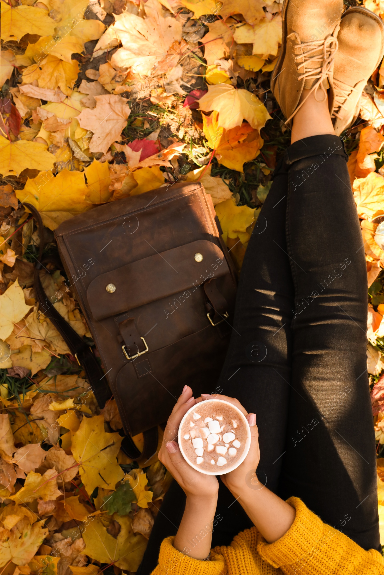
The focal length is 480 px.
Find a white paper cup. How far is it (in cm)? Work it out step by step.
Location: (245, 447)
Endpoints: (214, 399), (219, 474)
Size in pixels = √((219 - 214)² + (474 - 399)²) = 75 px
Real size ≈ 8.3 cm
Distance = focal length × real size / size in pixels = 480 × 8.3 / 75 = 53.1 cm
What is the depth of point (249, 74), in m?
0.872
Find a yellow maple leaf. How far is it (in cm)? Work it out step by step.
Location: (97, 454)
Endpoints: (89, 417), (103, 487)
Size in pixels = √((103 - 89)² + (487 - 417)²) = 71 px
Real size ≈ 11.4 cm
Distance = focal length × real size / size in pixels = 480 × 11.4 / 71 = 77.1 cm
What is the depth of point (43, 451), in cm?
77.1
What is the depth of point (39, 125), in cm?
82.1
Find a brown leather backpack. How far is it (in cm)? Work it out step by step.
Location: (148, 302)
Endpoints: (146, 194), (148, 456)
Size in pixels = √((148 - 146)² + (456 - 194)²) = 262 px
Real size ≈ 39.3 cm
Distance = focal length × real size / size in pixels = 480 × 39.3 / 262 = 72.0 cm
